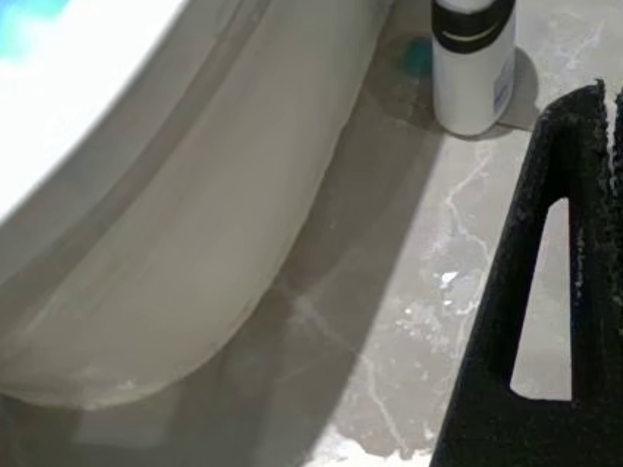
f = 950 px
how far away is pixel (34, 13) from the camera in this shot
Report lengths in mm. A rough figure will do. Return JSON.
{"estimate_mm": 635}

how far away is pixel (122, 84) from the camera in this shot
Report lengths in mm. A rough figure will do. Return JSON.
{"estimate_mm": 375}

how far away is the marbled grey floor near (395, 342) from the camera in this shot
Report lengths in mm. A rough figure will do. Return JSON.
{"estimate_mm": 706}

